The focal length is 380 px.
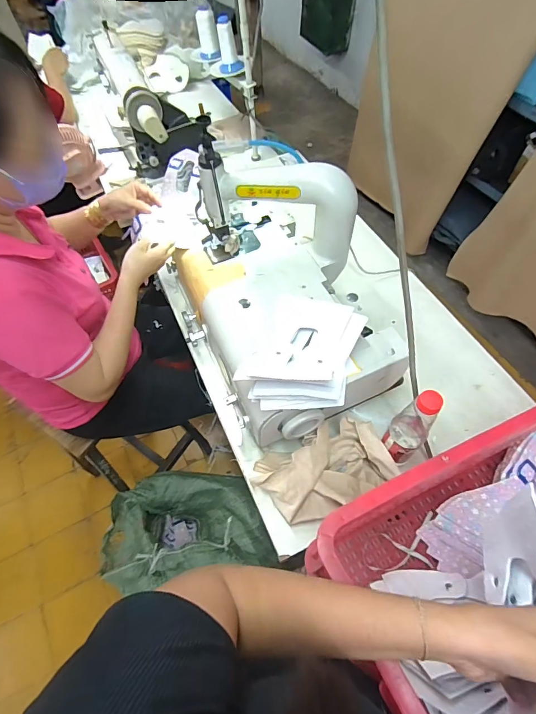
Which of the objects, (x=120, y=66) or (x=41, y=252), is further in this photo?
(x=120, y=66)

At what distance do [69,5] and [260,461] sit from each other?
7.880 feet

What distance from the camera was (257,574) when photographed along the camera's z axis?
0.332m

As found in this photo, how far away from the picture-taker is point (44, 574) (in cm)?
123.0

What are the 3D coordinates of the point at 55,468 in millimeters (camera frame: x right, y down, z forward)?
(-822, 433, 1443)

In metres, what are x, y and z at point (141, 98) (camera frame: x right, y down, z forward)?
(-0.339, -0.690, 1.031)

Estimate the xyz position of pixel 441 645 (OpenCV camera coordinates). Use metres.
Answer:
(0.131, 0.218, 0.284)

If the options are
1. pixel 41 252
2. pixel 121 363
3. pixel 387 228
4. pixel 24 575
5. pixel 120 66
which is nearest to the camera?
pixel 41 252

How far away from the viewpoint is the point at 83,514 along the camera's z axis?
1432 mm

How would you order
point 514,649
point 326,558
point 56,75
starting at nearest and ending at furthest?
point 514,649, point 326,558, point 56,75

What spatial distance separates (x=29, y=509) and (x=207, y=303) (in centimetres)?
123.3

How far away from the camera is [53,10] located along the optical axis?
1.883m

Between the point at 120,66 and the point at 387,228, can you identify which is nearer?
the point at 120,66

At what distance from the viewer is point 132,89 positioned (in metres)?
1.046

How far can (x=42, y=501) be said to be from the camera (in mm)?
1406

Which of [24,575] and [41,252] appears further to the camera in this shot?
[24,575]

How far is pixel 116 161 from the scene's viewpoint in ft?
3.976

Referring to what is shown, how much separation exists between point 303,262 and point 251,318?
0.153 m

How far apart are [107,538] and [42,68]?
1.568 meters

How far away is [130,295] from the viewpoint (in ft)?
2.260

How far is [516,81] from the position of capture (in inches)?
48.06

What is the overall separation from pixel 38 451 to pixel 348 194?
4.842 feet

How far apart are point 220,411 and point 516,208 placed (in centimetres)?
127.8
